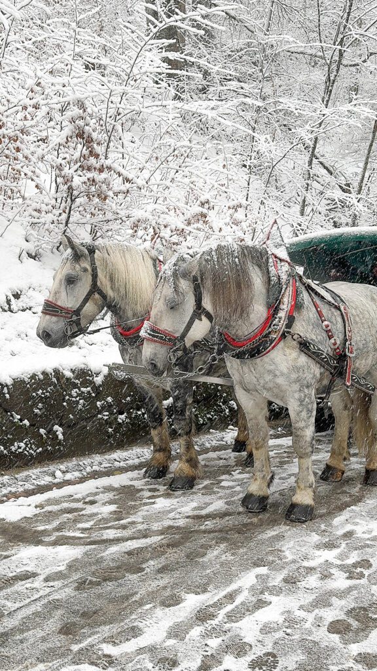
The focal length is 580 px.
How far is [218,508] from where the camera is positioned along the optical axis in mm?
3975

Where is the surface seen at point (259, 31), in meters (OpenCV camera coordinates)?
(1.22, -5.24, 9.97)

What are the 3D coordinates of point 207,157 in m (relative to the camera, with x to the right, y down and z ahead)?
(0.29, -2.68, 8.73)

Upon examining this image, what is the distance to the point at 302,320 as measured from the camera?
3.58 meters

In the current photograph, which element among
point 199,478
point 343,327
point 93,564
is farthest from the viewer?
point 199,478

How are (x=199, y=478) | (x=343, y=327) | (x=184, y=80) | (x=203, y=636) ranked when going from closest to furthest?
(x=203, y=636) → (x=343, y=327) → (x=199, y=478) → (x=184, y=80)

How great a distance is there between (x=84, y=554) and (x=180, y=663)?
1208mm

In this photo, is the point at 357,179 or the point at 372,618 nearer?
the point at 372,618

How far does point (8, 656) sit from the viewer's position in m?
2.33

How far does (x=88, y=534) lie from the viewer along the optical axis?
3.62 m

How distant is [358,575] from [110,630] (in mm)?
1254

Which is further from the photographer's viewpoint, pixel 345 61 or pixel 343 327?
pixel 345 61

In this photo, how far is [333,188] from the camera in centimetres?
1074

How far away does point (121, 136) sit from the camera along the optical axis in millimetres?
6414

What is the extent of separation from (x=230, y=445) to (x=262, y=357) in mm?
2695

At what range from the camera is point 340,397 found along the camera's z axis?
456 centimetres

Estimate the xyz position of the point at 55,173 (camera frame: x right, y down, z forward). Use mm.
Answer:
(-1401, -1704, 6090)

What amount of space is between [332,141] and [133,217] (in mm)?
7573

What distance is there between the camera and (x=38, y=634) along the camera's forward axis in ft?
8.12

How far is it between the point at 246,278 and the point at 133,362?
1.55 metres

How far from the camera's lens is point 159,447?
4871mm

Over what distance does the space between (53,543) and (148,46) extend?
4944 millimetres
